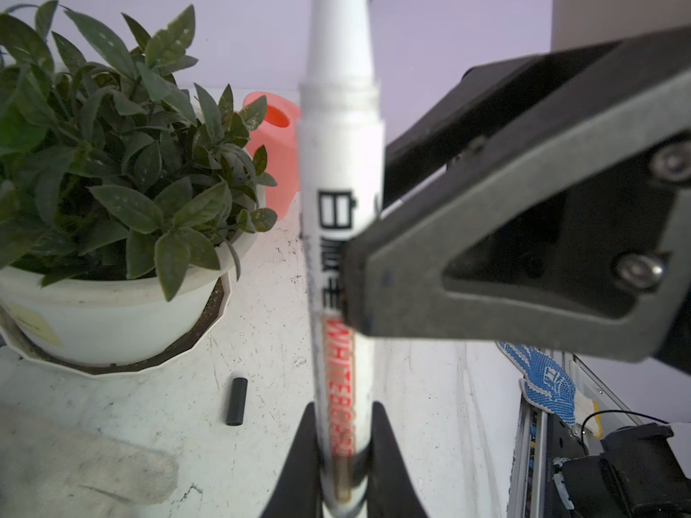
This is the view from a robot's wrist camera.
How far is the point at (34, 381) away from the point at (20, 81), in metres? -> ~0.201 m
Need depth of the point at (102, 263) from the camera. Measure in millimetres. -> ~129 mm
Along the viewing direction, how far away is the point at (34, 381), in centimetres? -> ~20.4 cm
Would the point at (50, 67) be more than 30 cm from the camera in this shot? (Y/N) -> N
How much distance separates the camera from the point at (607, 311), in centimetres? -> ~6.5 cm
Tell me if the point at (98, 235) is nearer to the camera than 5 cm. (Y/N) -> N
